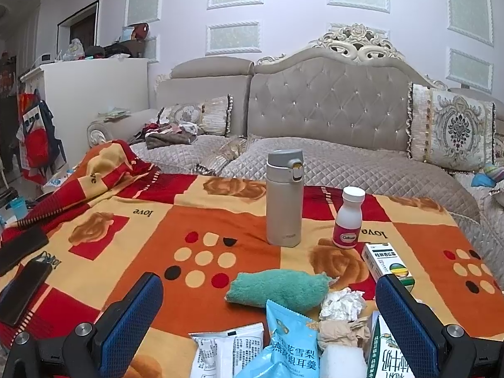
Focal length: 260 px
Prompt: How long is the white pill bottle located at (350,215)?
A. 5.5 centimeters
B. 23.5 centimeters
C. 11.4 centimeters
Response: C.

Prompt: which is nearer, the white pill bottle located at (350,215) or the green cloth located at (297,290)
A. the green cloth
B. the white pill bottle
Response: A.

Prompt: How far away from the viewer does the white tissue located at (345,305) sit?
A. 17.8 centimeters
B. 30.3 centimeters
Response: B.

